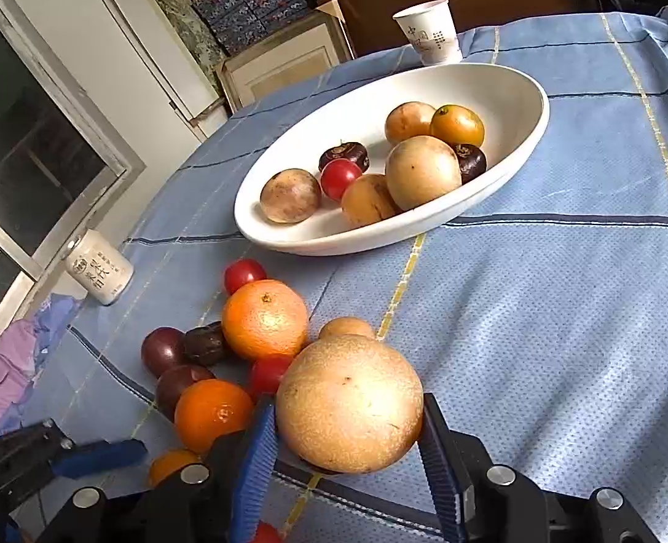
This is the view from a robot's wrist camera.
- Depth estimate for the tabletop at (624,319), please. Measure in centimetres.
- 12.9 centimeters from the camera.
- Depth estimate for the surface at (312,357), please. Measure in centimetres.
- 11.6 centimeters from the camera.
- Depth estimate for the surface at (520,170), please. Measure in centimetres.
- 22.5 centimeters from the camera.
